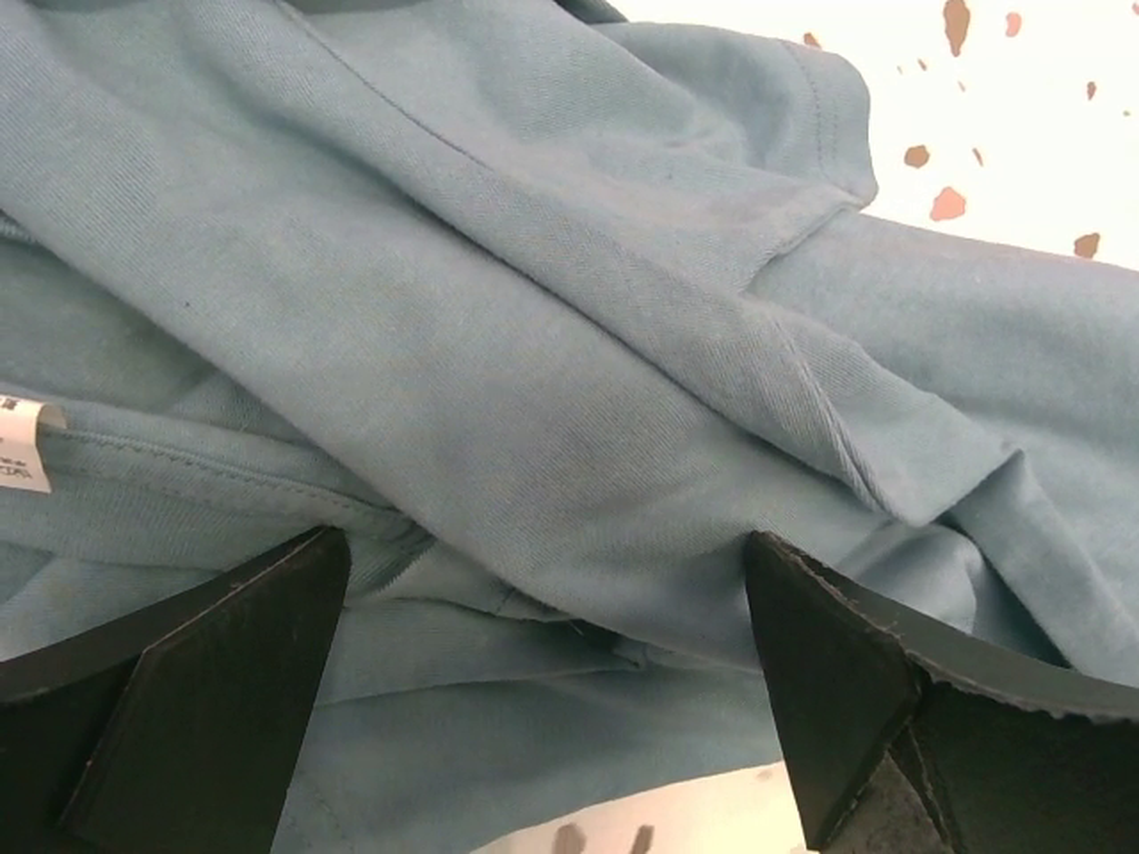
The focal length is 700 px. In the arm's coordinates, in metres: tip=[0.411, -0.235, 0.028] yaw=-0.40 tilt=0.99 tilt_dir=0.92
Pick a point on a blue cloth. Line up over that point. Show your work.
Blue cloth: pixel (516, 292)
Where the gripper would land: (542, 547)
Error right in the picture: about -0.011 m
Error up in the picture: about 0.051 m
Picture right, in the arm's axes = (cos(yaw), sin(yaw)) = (cos(-0.40), sin(-0.40)) = (0.921, -0.389)
Picture up, in the arm's axes = (-sin(yaw), cos(yaw)) = (0.389, 0.921)
Move = error right * picture right + error up * picture up = -0.011 * (0.921, -0.389) + 0.051 * (0.389, 0.921) = (0.010, 0.051) m
Goal = tip + move = (0.411, -0.235) + (0.010, 0.051) = (0.421, -0.184) m
Length of the move = sqrt(0.010^2 + 0.051^2) = 0.052 m
Already lined up (within 0.02 m)? 0.052 >= 0.02, so no
